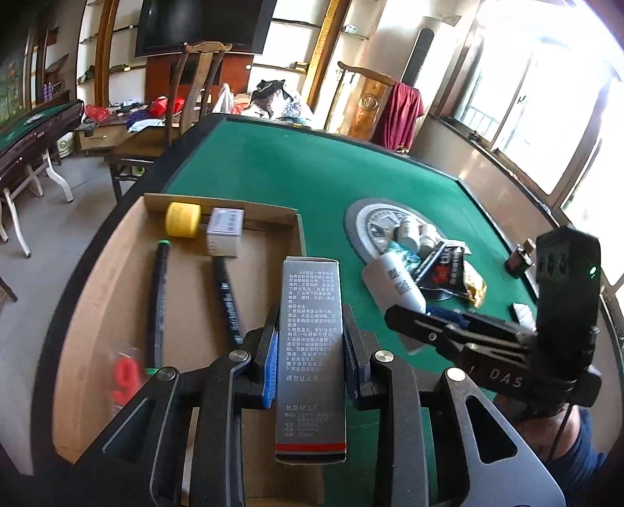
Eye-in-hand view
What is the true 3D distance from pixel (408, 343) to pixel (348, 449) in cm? 11.1 centimetres
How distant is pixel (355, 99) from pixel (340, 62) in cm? 25.9 centimetres
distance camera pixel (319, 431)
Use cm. 7.1 centimetres
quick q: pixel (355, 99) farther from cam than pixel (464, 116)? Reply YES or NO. NO
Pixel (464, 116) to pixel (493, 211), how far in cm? 98.6 centimetres
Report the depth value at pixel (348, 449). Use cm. 15.7 centimetres
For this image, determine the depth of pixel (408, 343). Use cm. 15.8 centimetres
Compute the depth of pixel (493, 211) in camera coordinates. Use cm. 125.6 centimetres
